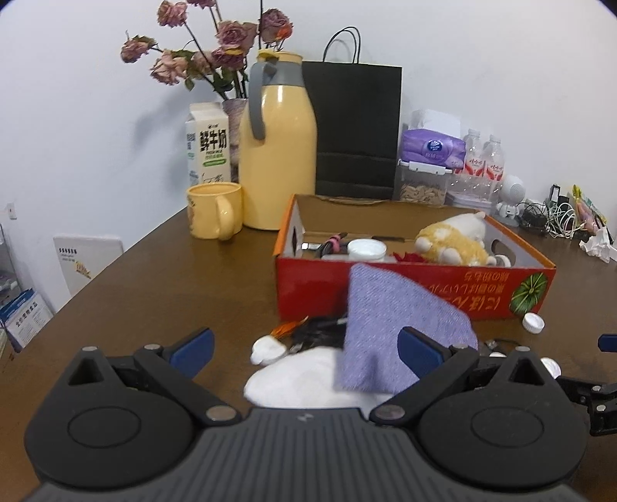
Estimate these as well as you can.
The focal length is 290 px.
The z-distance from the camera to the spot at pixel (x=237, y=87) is twenty inches.
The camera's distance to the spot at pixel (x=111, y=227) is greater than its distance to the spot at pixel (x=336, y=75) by twelve inches.
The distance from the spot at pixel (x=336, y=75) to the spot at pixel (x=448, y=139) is ten inches.
